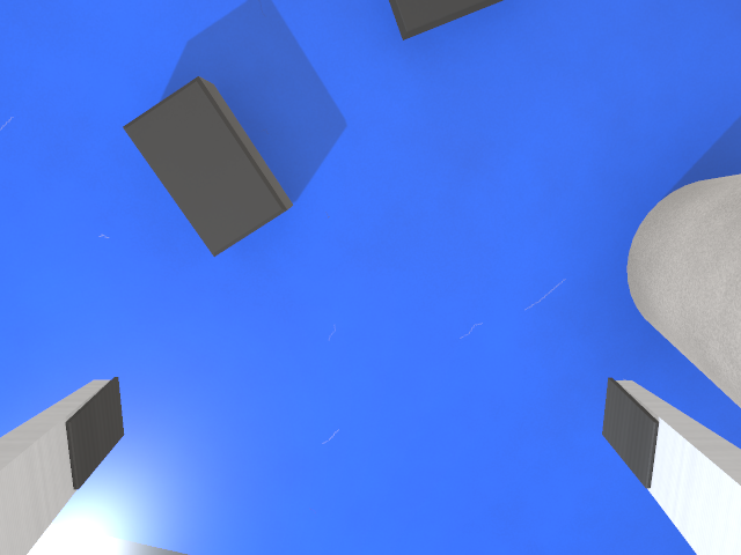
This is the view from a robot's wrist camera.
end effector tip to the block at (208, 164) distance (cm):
10.6
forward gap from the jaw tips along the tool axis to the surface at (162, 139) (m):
0.084
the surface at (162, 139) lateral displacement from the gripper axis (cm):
left by 6.2
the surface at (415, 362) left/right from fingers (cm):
right by 1.9
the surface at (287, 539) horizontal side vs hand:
left
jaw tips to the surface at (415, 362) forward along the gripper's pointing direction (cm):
10.7
